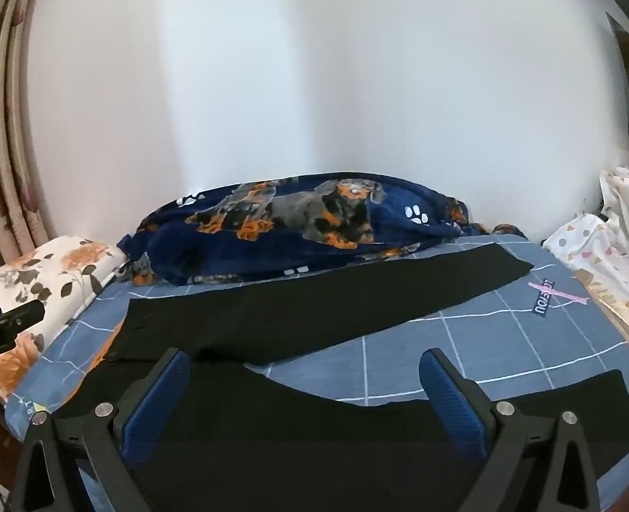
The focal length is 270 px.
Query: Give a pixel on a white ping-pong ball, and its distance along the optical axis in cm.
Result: not in view
Query: Point to the pants, then give the depth in cm.
Result: (306, 311), 46.2 cm
Query: Tell me if the point at (311, 258) is beyond 40 cm from the camera. Write 1 for yes and 0 for no.
Result: 1
